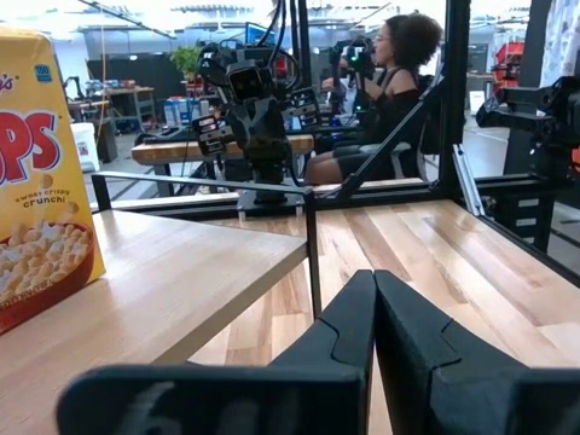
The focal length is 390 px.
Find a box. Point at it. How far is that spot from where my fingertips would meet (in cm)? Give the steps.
Where the fingertips would meet: pixel (377, 289), depth ≈ 11.0 cm
Box: pixel (25, 249), depth ≈ 17.4 cm
Ahead = object depth - fingertip depth = 17.4 - 11.0 = 6.4 cm
Right of the fingertips ≈ -15.2 cm
Down from the fingertips ≈ -0.6 cm
Distance = √(ahead² + right² + down²) = √(6.4² + (-15.2)² + (-0.6)²) = 16.5 cm
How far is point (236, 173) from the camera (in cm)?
195.4
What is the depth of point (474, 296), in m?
0.46
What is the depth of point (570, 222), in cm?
317.4
